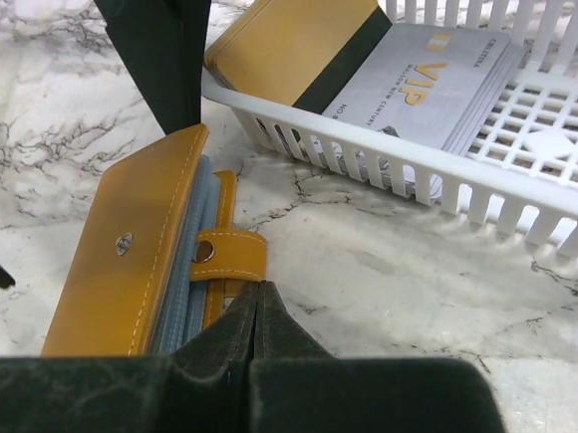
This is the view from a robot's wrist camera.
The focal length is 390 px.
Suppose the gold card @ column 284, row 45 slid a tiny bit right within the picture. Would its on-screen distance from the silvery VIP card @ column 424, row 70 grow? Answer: no
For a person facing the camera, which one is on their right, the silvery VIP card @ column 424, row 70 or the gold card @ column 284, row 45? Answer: the gold card
